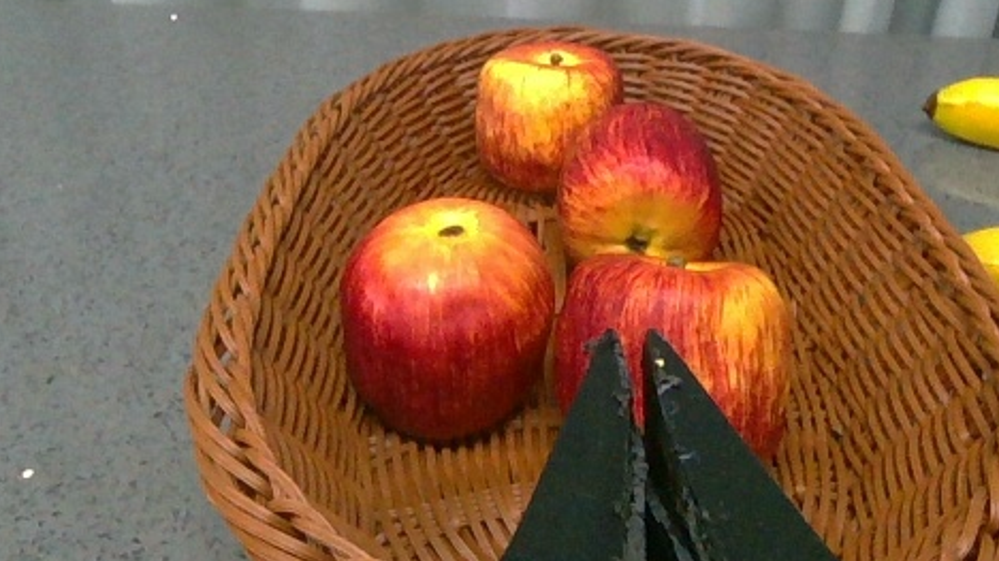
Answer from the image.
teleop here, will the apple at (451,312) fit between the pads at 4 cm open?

No.

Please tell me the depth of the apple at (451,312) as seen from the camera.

Roughly 24.5 cm from the viewpoint.

